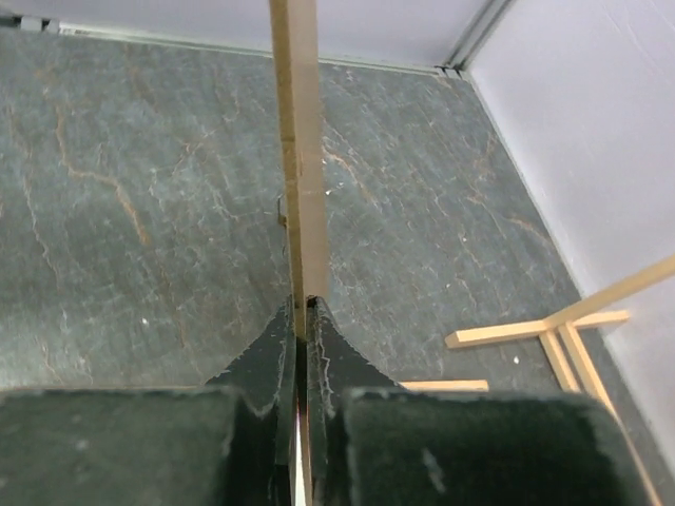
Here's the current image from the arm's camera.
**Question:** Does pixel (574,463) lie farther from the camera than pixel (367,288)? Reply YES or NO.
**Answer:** NO

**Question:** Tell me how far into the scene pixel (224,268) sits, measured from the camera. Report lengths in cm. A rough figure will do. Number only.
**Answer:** 45

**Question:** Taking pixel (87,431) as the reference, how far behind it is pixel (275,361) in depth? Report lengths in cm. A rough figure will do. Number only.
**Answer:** 6

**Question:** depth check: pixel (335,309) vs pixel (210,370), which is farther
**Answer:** pixel (335,309)

